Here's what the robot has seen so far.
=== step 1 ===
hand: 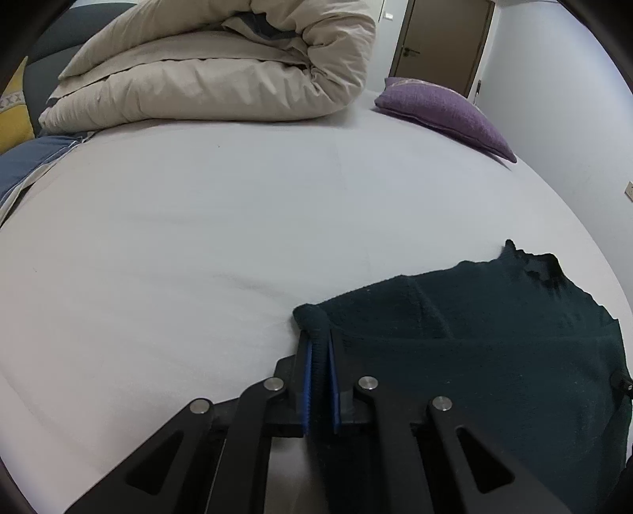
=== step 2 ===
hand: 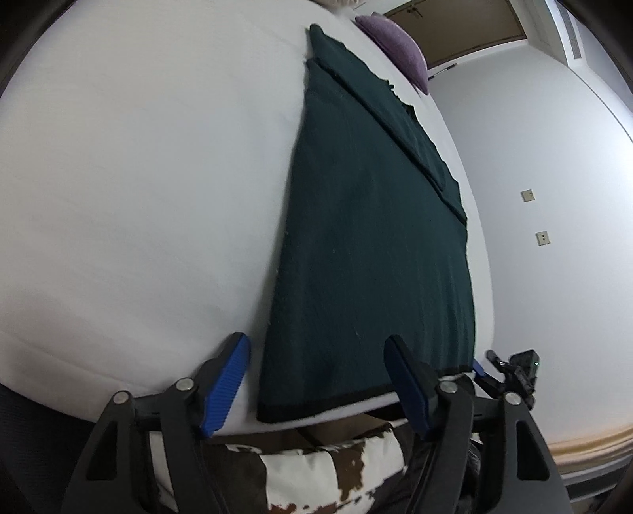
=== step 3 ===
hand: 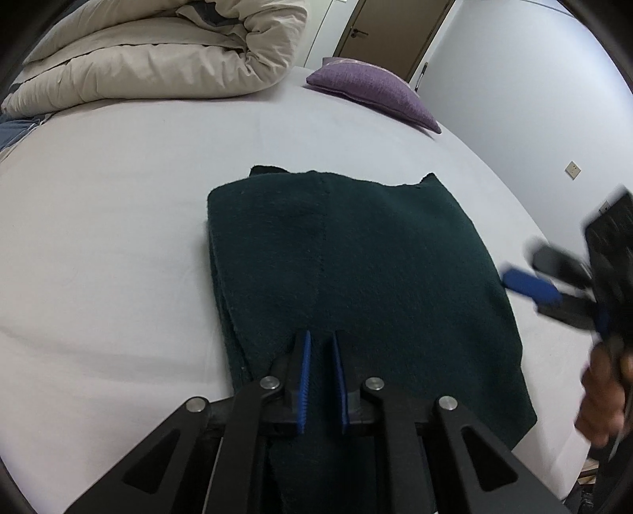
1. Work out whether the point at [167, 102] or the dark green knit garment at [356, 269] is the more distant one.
The point at [167, 102]
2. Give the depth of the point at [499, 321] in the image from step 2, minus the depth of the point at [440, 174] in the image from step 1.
877 mm
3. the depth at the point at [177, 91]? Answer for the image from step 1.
~266 mm
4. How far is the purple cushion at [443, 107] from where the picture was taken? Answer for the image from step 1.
~442 mm
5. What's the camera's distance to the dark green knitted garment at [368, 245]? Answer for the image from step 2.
~195 mm
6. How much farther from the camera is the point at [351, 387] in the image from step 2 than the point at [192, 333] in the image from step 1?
41 mm
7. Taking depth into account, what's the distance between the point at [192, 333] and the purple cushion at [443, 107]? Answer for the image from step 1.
~677 mm
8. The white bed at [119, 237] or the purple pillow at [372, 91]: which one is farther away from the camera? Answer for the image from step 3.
The purple pillow
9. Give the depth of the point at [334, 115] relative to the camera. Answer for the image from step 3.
~413 mm
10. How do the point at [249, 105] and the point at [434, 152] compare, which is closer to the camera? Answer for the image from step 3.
The point at [249, 105]
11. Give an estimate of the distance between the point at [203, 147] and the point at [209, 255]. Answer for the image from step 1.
~189 mm
